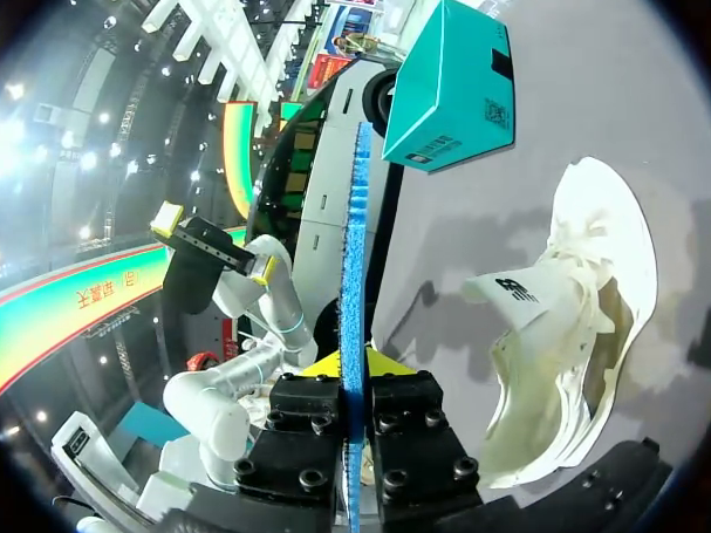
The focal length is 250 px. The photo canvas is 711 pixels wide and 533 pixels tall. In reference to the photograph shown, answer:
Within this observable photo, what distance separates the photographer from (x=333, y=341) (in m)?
2.68

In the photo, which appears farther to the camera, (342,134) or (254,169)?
(254,169)

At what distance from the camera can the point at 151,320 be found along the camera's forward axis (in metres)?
4.27

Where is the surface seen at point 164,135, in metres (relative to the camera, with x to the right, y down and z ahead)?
(-4.523, -3.059, 3.945)

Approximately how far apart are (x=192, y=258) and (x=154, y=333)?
20.778ft

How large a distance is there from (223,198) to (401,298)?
5331mm

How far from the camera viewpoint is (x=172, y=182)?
14.376ft

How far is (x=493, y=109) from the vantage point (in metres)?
0.27

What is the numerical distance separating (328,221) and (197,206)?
4027 mm

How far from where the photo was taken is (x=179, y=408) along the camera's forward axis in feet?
1.15

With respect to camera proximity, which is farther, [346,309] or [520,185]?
[520,185]

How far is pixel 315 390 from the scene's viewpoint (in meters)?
0.08

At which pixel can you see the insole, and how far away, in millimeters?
[353,247], 87 millimeters

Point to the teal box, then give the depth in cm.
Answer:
[456, 84], 26.0 cm

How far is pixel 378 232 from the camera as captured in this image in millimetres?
2610

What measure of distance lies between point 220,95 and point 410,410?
7105 millimetres

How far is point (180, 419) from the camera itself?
345 mm

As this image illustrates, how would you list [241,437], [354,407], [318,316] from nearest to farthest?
[354,407] < [241,437] < [318,316]

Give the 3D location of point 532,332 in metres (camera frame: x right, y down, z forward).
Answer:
(0.081, 0.031, 0.090)

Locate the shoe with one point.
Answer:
(574, 341)
